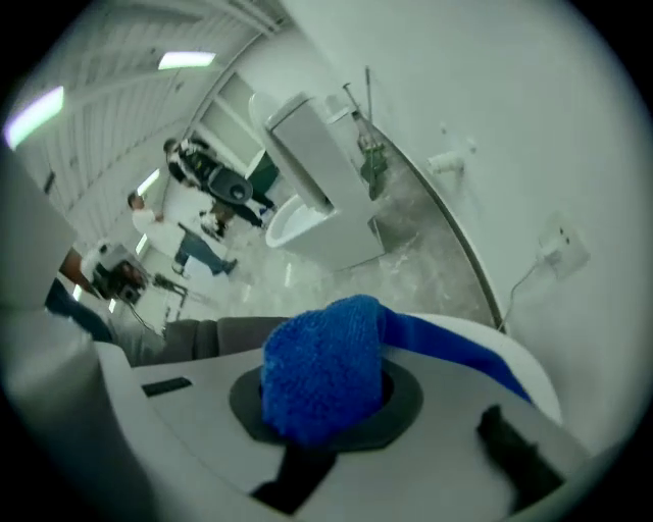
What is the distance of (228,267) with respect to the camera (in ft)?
7.335

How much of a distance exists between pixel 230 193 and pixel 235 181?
0.117 m

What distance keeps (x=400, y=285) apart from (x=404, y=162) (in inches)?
39.32

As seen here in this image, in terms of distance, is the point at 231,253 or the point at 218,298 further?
the point at 231,253

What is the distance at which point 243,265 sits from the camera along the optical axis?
6.387ft

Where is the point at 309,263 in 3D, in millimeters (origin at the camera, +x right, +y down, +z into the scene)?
(-136, 6, 1130)

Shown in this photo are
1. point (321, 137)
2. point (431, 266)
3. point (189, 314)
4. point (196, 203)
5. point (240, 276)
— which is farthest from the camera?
point (196, 203)

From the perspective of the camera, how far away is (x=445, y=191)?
1.733 feet

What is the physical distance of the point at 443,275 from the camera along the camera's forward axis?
0.569 meters

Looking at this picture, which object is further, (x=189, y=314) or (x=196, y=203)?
(x=196, y=203)

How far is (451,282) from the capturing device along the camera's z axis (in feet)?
1.763

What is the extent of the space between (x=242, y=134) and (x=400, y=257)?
15.092 ft

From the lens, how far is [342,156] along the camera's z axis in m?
0.356

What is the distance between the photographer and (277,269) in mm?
1368

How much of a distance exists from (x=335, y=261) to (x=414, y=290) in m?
0.423

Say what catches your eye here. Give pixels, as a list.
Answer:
- bunched blue cloth [323, 362]

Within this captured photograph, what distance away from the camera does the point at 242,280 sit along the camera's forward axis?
5.760 feet

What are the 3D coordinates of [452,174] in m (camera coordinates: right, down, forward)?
(0.422, -0.299, 0.395)
